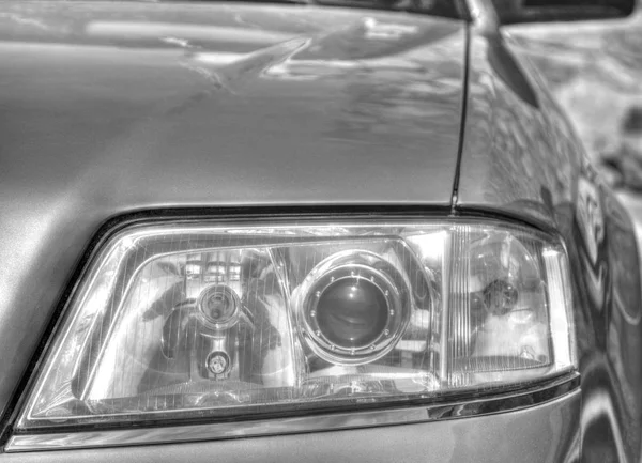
- width of the chrome bezel around lens at (x=357, y=273) in scene (cm): 11
- true distance the headlight inner housing at (x=304, y=321) to the chrome bezel around lens at (x=357, y=273) (cm): 7
